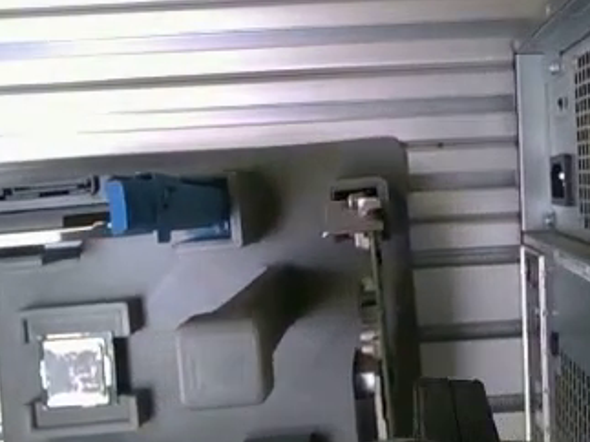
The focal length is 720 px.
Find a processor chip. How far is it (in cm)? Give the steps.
Location: (75, 358)
Endpoints: (40, 372), (113, 368)
Span in the image = √((113 − 40)² + (372 − 368)²) = 73 px
True span ≈ 3.6 cm
Distance = focal length × true span / span in the image = 720 × 3.6 / 73 = 35.5 cm
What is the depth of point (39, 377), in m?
0.362
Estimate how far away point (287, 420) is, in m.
0.369
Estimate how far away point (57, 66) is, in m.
0.375
